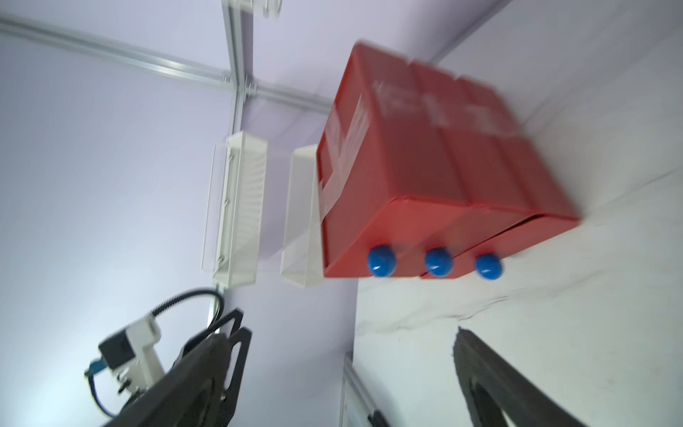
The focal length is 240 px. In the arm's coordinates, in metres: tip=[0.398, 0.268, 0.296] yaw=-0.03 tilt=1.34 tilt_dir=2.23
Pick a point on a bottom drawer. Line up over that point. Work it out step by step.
Bottom drawer: at (518, 237)
Spot straight below the gripper: right of the image
Offset right in the image ≈ -0.070 m
Offset up in the image ≈ 0.085 m
Image right, in the arm's axes = (cos(yaw), sin(yaw)) = (cos(-0.03), sin(-0.03)) = (1.000, -0.030)
Image up, in the arm's axes = (-sin(yaw), cos(yaw)) = (0.030, 1.000)
Move = offset right × image right + offset up × image up = -0.070 × (1.000, -0.030) + 0.085 × (0.030, 1.000) = (-0.067, 0.087) m
New position = tip + move = (0.398, 0.268) + (-0.067, 0.087) = (0.331, 0.355) m
Length of the move = √((-0.067)² + 0.087²) = 0.110 m
Lined up before moving (within 0.02 m)? 0.110 ≥ 0.02, so no
